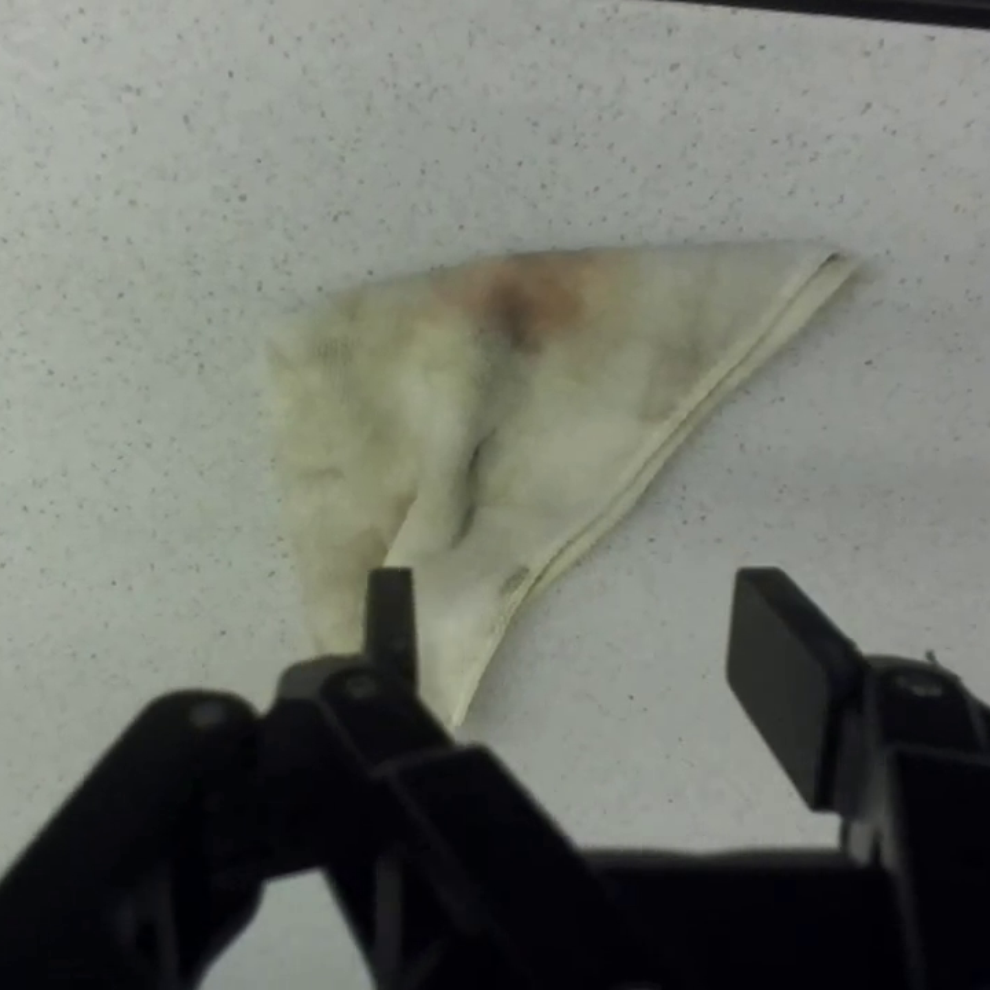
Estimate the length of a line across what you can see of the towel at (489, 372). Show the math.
Real size ≈ 13.0 cm
Endpoints: (385, 282), (636, 501)
Size in the image = √((636 − 385)² + (501 − 282)²) = 333 px
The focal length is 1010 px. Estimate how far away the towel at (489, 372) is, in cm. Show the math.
Distance = focal length × real size / size in the image = 1010 × 13.0 / 333 = 39.4 cm
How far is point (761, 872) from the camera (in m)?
0.094
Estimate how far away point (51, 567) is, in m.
0.409
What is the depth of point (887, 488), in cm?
39.8
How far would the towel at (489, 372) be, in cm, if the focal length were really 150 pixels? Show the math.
Distance = focal length × real size / size in the image = 150 × 13.0 / 333 = 5.9 cm
